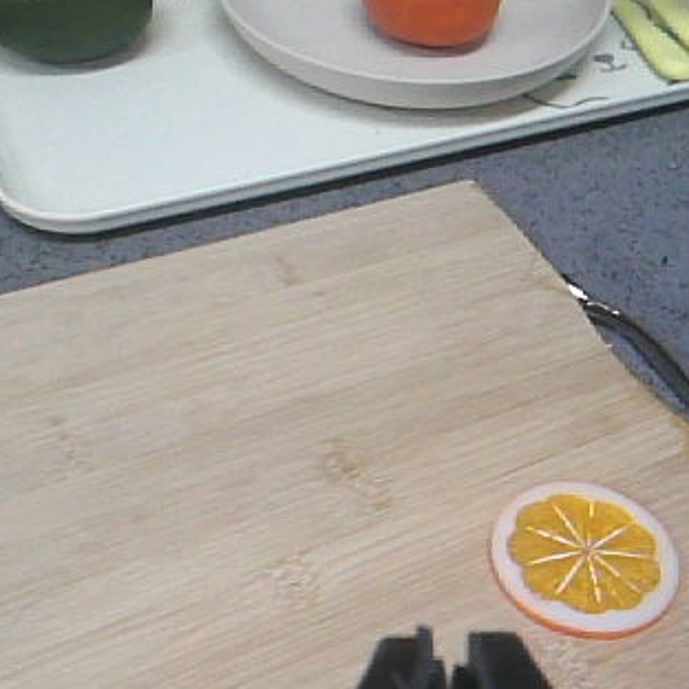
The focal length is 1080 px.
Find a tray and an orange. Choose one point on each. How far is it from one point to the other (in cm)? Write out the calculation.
Tray: at (188, 126), depth ≈ 48.7 cm
Orange: at (409, 18), depth ≈ 51.3 cm
Difference in the image plane ≈ 11.4 cm
Depth difference = 51.3 − 48.7 = 2.6 cm
Total distance = √(difference in the image plane² + depth difference²) = √(11.4² + 2.6²) = 11.7 cm
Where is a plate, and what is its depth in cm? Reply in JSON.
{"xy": [301, 18], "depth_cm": 55.7}
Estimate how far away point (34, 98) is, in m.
0.491
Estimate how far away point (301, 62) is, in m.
0.489
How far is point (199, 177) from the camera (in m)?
0.463
